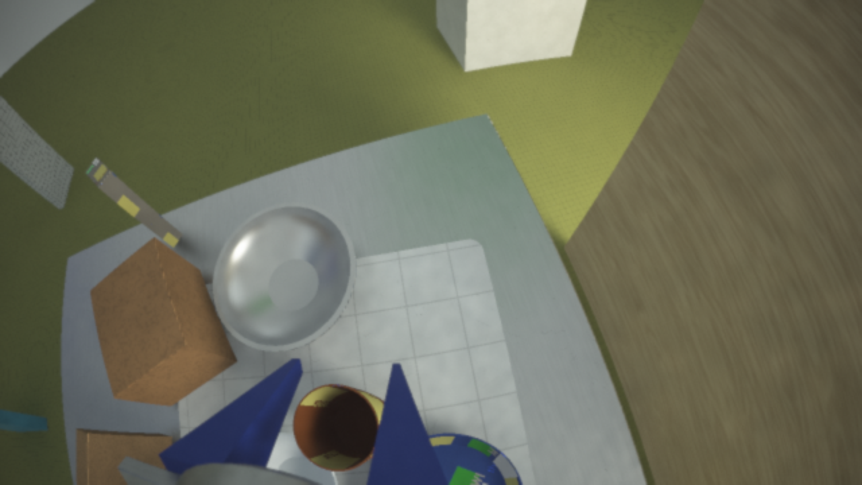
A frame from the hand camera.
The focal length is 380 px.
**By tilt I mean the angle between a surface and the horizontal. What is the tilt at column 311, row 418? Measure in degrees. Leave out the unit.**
89

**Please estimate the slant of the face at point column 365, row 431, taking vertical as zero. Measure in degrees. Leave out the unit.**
90

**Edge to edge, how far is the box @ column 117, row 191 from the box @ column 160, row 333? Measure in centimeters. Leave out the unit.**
5.0

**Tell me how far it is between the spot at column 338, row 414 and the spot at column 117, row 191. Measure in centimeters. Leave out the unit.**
28.2

